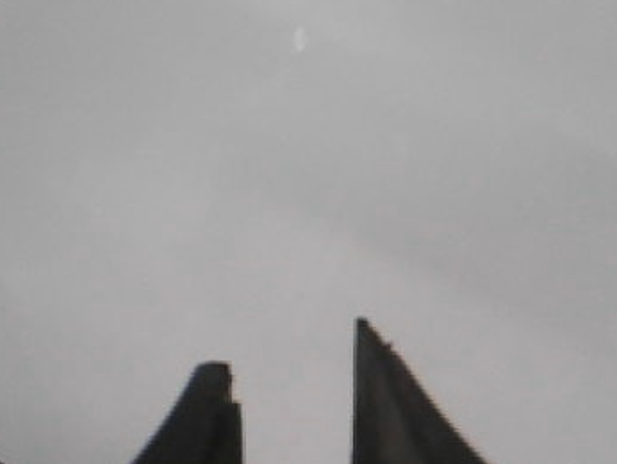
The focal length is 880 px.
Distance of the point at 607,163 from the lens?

Roughly 31 cm

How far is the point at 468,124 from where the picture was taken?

Roughly 32 cm

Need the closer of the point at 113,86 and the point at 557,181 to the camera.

The point at 557,181

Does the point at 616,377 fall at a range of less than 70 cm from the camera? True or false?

True

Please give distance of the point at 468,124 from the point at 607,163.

Roughly 5 cm

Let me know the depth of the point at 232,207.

Roughly 37 cm

